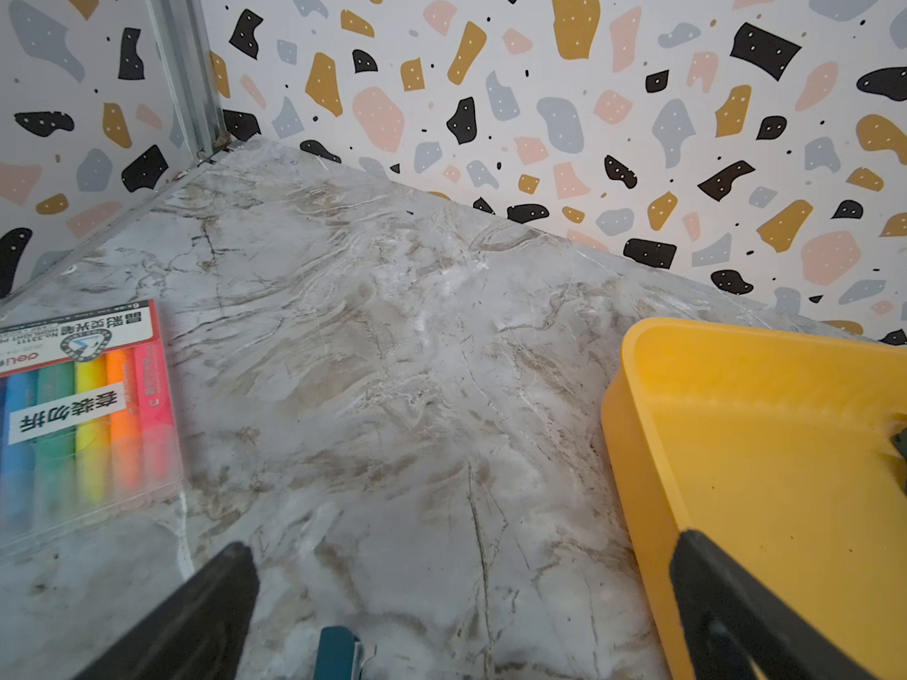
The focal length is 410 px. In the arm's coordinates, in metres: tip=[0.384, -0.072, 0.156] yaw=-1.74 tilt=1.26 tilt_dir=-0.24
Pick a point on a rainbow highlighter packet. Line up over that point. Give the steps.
Rainbow highlighter packet: pixel (66, 453)
Where the gripper would land: (393, 667)
Error right in the image ≈ -0.178 m
Error up in the image ≈ 0.077 m
Image right, in the arm's axes = (cos(yaw), sin(yaw)) = (cos(-1.74), sin(-1.74)) = (-0.168, -0.986)
Image up, in the arm's axes = (-sin(yaw), cos(yaw)) = (0.986, -0.168)
Move = error right × image right + error up × image up = -0.178 × (-0.168, -0.986) + 0.077 × (0.986, -0.168) = (0.106, 0.163) m
New position = tip + move = (0.384, -0.072) + (0.106, 0.163) = (0.490, 0.091) m
Distance to move = √(0.106² + 0.163²) = 0.194 m
Lined up before the move (within 0.02 m)? 0.194 ≥ 0.02, so no
